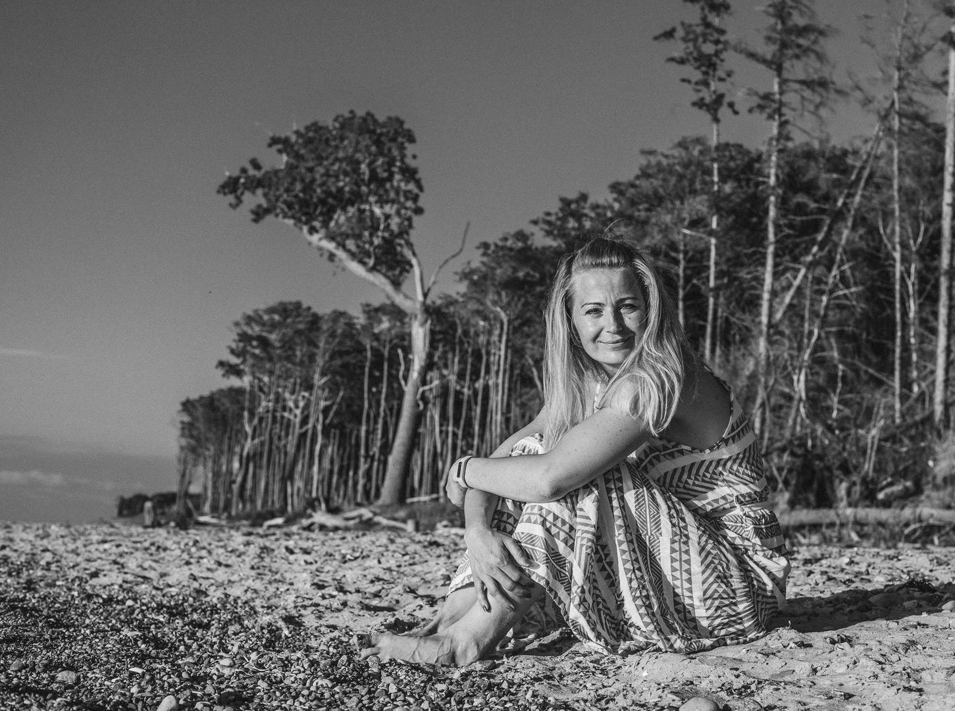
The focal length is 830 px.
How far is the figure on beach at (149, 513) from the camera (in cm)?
902.3
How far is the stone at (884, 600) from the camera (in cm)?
302.3
